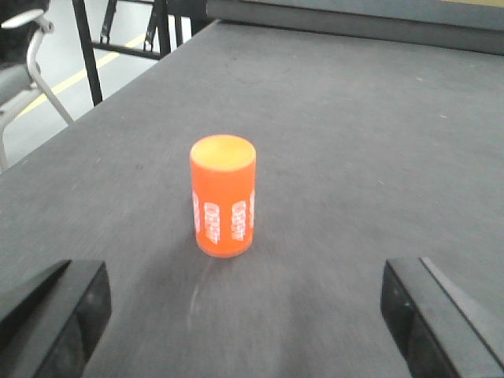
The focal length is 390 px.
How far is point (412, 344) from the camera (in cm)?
9.3
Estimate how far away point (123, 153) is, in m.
0.38
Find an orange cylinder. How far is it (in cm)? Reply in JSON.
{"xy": [223, 159], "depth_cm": 24.3}
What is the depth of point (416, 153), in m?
0.41
